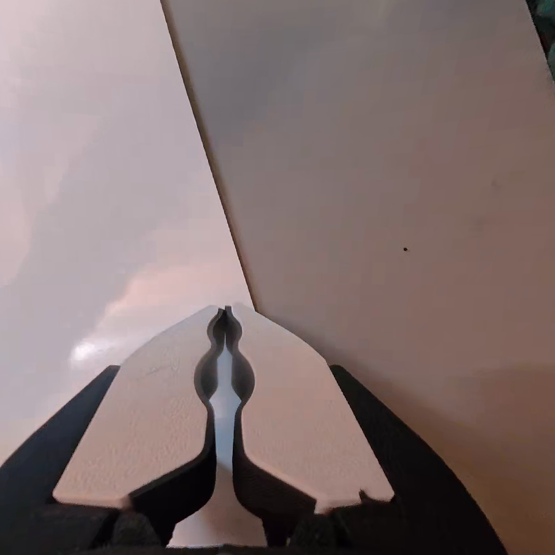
(1) Ranking the pale desk at (399, 167) and the point at (130, 400) by distance from the camera, which comes out farther? Use a full sentence.
Solution: Of the pair the pale desk at (399, 167) and the point at (130, 400), the one farther out is the pale desk at (399, 167).
(2) How far apart are the pale desk at (399, 167) and the point at (466, 72) in real space, point to point? Use a full sentence.
Solution: The distance from the pale desk at (399, 167) to the point at (466, 72) is 52 mm.
(3) From the camera's viewpoint, is the point at (74, 39) closer in than the point at (20, 424)? Return a boolean.
Solution: False
(4) Looking at this photo, what's the depth of the point at (466, 72)? Use a full sentence.
Solution: The camera sees the point at (466, 72) at a depth of 185 mm.
(5) Of the two, the point at (347, 396) and the point at (443, 303), which is closest to the camera? Use a full sentence.
Solution: The point at (347, 396) and the point at (443, 303) differ in depth, and the closer of them is the point at (347, 396).
(6) Where along the depth axis is the point at (246, 121), counting from the camera? Use a full sentence.
Solution: The camera's distance to the point at (246, 121) comes out to 173 mm.
